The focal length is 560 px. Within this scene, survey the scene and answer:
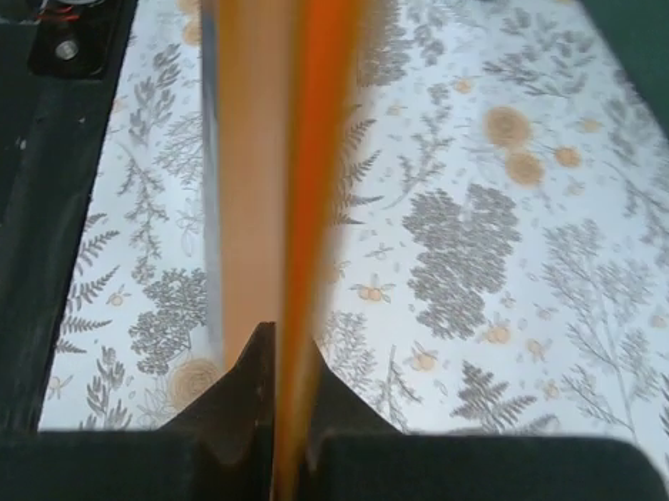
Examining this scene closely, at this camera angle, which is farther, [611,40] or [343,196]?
[611,40]

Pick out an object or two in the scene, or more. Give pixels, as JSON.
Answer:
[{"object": "thin orange cover", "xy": [303, 130]}]

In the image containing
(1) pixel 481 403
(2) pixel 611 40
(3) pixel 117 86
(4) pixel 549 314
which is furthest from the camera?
(2) pixel 611 40

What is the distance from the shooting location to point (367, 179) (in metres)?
0.458

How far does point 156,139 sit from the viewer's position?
461mm

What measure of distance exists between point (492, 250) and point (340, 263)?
0.387 ft

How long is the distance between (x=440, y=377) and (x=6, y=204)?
1.192 ft

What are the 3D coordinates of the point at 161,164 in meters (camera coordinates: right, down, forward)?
(-0.142, -0.070, 0.452)

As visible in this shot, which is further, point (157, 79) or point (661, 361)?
point (157, 79)

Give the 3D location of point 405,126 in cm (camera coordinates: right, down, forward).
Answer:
(5.9, -10.4, 47.8)

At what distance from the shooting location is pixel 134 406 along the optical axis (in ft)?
1.250

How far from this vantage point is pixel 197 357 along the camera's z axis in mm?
396

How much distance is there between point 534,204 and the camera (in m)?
0.458

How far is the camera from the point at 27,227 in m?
0.425

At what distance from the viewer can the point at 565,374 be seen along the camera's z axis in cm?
40.9

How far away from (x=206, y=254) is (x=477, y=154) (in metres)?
0.235

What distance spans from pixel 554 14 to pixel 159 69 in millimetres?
362

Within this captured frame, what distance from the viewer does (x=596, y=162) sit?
47.6 cm
